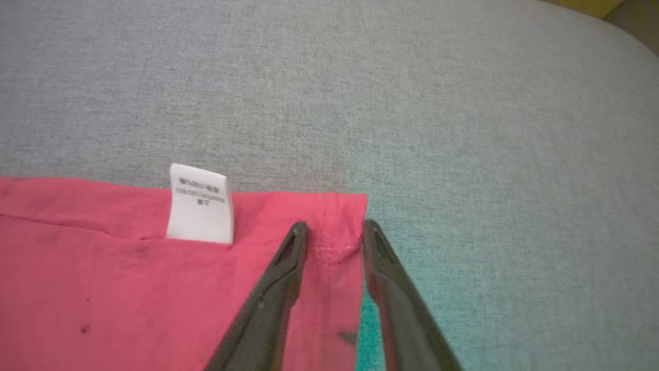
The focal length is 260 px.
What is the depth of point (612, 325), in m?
0.136
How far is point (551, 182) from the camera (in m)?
0.158
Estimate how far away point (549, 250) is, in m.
0.144
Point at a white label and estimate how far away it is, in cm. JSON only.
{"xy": [199, 203], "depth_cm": 10.2}
